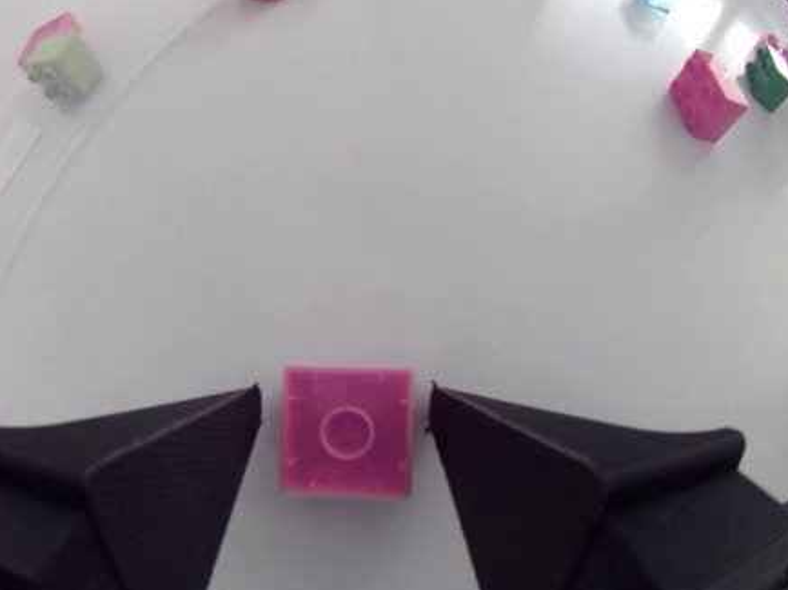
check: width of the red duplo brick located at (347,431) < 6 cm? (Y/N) Y.
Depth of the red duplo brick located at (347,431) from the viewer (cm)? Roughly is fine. 10
